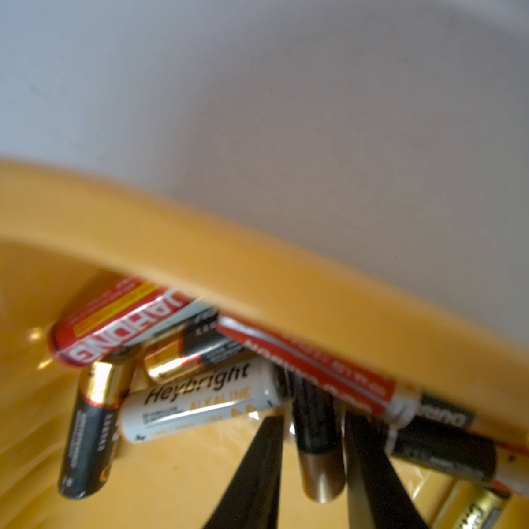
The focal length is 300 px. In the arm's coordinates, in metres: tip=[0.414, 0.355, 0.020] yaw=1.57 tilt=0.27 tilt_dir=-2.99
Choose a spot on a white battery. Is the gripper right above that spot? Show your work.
White battery: pixel (198, 403)
Spot straight below the gripper: (310, 432)
Error right in the image ~ -0.031 m
Error up in the image ~ 0.017 m
Image right, in the arm's axes = (cos(yaw), sin(yaw)) = (cos(1.57), sin(1.57)) = (0.001, 1.000)
Image up, in the arm's axes = (-sin(yaw), cos(yaw)) = (-1.000, 0.001)
Move = error right * image right + error up * image up = -0.031 * (0.001, 1.000) + 0.017 * (-1.000, 0.001) = (-0.017, -0.031) m
New position = tip + move = (0.414, 0.355) + (-0.017, -0.031) = (0.397, 0.324) m
Distance to move = sqrt((-0.017)**2 + (-0.031)**2) = 0.035 m
Lined up (within 0.02 m)? 0.035 >= 0.02, so no
